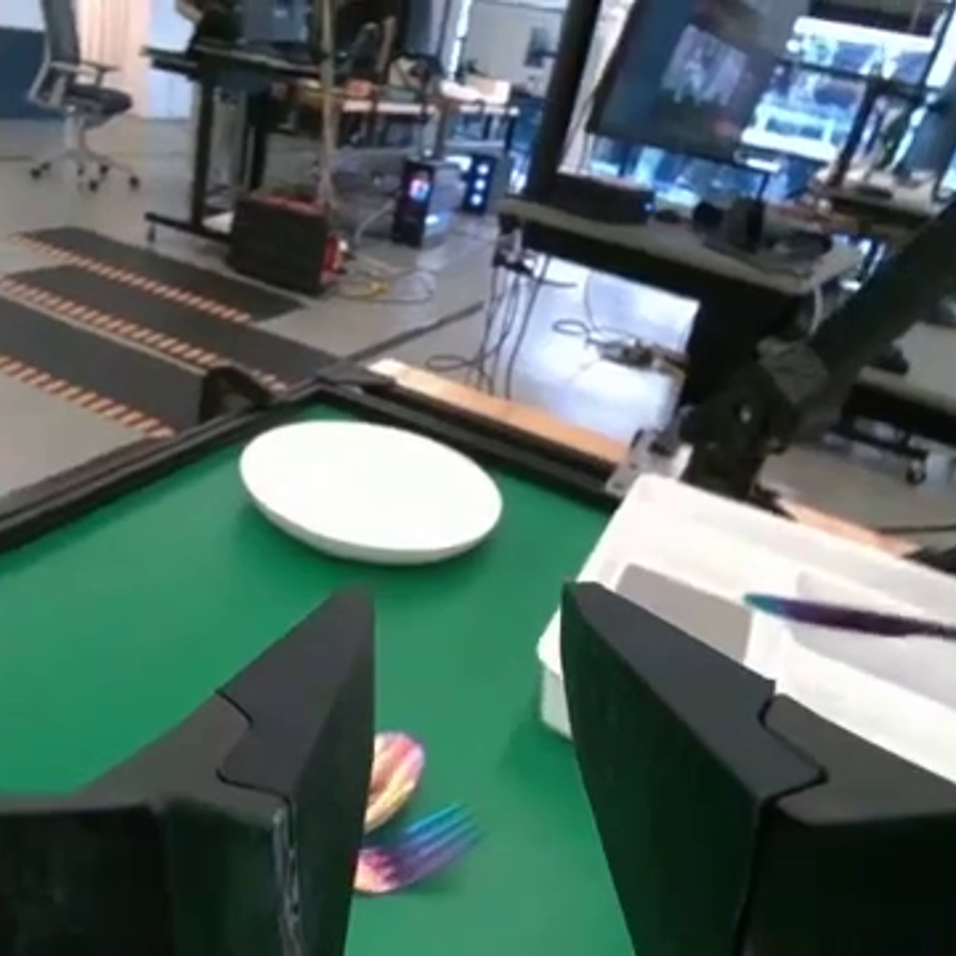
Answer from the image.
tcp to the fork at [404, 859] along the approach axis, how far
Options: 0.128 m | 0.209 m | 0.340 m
0.209 m
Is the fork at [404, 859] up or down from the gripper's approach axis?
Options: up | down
down
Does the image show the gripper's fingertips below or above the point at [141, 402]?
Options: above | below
below
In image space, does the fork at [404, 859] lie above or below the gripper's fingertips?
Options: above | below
below
